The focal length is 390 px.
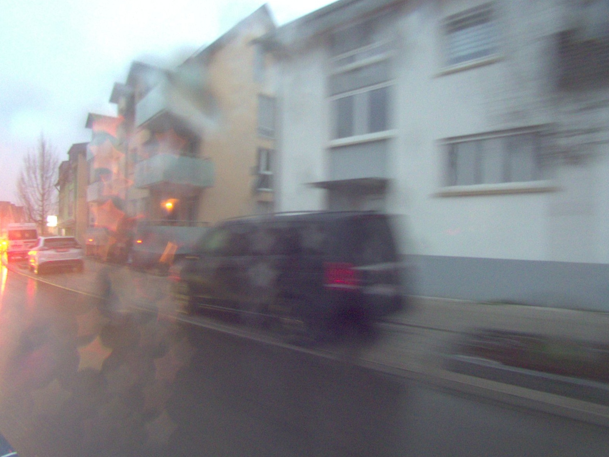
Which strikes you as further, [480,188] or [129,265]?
[129,265]

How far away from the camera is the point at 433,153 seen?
9.31 m

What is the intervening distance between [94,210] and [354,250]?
28.3 metres

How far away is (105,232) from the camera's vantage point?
852 inches

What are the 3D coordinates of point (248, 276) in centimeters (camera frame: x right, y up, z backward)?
(-90, -74, -615)

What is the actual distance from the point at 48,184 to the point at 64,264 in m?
7.53

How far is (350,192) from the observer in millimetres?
10810

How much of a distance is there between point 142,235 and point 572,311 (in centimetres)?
1515

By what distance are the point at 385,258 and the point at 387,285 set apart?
1.45 feet

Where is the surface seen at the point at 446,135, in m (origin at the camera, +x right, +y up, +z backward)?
(3.26, 2.09, -9.16)

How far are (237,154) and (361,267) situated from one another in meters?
15.1

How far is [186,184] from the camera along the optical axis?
630 inches

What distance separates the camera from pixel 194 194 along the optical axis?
59.0ft

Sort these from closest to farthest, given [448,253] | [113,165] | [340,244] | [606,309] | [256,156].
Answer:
[340,244] → [606,309] → [448,253] → [256,156] → [113,165]

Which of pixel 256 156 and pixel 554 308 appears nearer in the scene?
pixel 554 308

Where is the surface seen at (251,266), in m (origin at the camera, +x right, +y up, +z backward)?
(-0.83, -0.59, -6.08)

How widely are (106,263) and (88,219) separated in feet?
29.6

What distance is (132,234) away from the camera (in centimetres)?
1829

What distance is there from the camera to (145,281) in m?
14.1

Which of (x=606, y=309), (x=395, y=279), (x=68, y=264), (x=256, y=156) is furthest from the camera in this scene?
(x=256, y=156)

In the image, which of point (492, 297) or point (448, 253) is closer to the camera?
point (492, 297)

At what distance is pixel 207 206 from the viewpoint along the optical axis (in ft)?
58.2

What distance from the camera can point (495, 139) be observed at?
8.61 metres
